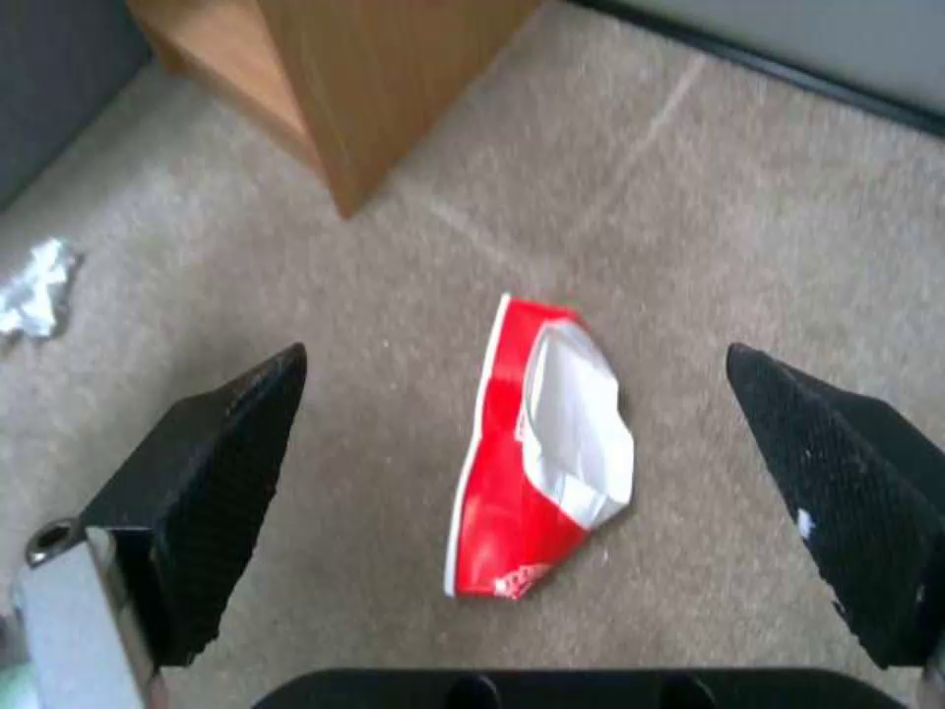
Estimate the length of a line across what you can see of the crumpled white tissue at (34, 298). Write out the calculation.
Actual size: about 11.1 cm
Endpoints: (26, 339), (47, 239)
Size in pixels = sqrt((47 - 26)^2 + (339 - 239)^2) = 102 px
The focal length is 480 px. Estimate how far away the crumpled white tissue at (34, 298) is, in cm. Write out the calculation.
Distance from the camera = focal length * actual size / size in pixels = 480 * 11.1 / 102 = 52.2 cm
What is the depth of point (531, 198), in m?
0.424
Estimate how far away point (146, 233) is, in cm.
52.1
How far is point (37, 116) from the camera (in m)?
0.584
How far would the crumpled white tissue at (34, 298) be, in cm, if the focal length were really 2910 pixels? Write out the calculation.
Distance from the camera = focal length * actual size / size in pixels = 2910 * 11.1 / 102 = 316.7 cm
